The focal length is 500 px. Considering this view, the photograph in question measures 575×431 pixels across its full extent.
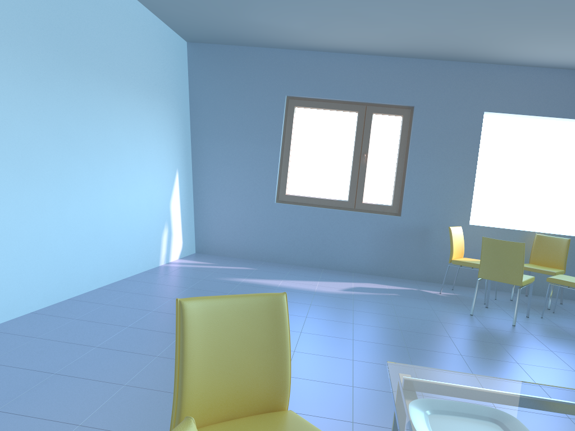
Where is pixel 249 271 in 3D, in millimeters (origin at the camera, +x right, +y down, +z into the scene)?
(-406, 595, 5252)

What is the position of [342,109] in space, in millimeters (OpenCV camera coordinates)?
(642, -1234, 5776)

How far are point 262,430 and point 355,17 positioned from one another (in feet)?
12.9

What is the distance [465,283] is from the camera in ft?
18.6

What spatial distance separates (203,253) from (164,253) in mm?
921

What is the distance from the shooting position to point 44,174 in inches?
125

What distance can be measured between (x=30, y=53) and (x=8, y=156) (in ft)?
2.17

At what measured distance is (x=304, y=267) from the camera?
19.1 feet

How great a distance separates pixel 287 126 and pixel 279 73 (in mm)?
612

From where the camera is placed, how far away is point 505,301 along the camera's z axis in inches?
201

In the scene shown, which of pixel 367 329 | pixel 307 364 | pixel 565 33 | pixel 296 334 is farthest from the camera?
pixel 565 33

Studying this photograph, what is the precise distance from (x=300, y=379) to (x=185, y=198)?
355 cm

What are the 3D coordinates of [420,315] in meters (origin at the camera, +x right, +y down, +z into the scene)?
(1.12, 0.84, 4.18)

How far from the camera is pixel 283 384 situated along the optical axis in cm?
143

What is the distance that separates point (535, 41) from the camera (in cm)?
457

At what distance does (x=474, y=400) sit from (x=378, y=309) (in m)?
3.16

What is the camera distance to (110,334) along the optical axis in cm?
297

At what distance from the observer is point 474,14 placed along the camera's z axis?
404 cm

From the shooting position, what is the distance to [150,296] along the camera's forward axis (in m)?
3.89

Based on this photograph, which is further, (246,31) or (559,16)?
(246,31)

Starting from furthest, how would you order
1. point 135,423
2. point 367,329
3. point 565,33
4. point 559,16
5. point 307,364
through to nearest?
point 565,33 > point 559,16 > point 367,329 > point 307,364 > point 135,423

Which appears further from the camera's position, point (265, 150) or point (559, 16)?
point (265, 150)

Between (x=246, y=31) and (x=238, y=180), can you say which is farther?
(x=238, y=180)
